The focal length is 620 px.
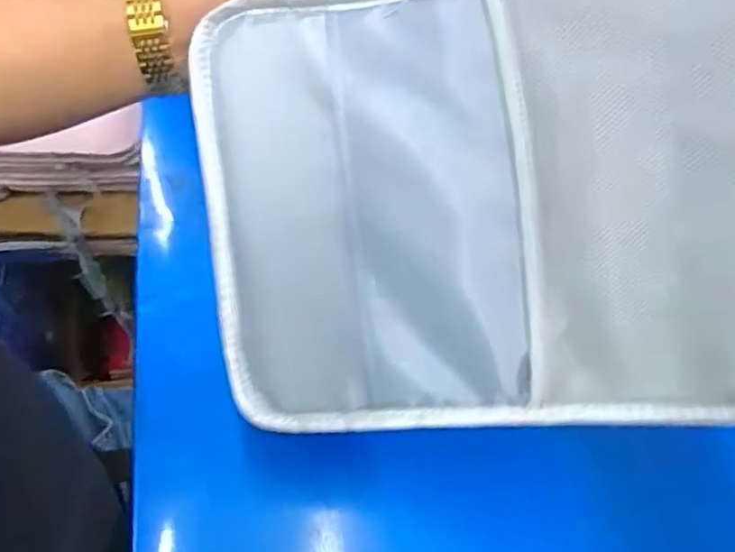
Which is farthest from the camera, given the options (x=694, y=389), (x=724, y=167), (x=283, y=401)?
(x=283, y=401)

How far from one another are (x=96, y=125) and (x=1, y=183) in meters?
0.14

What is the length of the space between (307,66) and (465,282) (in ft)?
0.44

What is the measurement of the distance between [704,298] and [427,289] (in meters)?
0.13

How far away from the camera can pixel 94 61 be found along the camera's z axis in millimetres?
350

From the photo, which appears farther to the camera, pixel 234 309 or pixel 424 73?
pixel 234 309

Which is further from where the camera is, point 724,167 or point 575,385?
point 575,385

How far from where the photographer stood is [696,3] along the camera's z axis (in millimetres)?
269

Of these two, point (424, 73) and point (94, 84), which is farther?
point (94, 84)

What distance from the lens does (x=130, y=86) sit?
0.37 m

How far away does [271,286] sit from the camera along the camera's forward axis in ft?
1.10

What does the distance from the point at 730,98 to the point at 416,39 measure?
141 millimetres

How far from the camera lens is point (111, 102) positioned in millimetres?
381

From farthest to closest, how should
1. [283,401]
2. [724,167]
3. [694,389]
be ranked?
[283,401] > [694,389] > [724,167]

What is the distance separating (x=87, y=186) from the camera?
0.65 metres

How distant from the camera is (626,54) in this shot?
0.909ft

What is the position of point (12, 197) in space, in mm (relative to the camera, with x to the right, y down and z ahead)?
(-374, -83, 647)

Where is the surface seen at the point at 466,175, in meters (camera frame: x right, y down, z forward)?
(0.047, -0.048, 0.295)

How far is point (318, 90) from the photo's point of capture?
0.31 meters

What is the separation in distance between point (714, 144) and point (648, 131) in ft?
0.09

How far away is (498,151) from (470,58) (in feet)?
0.15

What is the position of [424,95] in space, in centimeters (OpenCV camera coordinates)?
(2.7, -8.7, 29.6)

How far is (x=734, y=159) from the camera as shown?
0.27 m
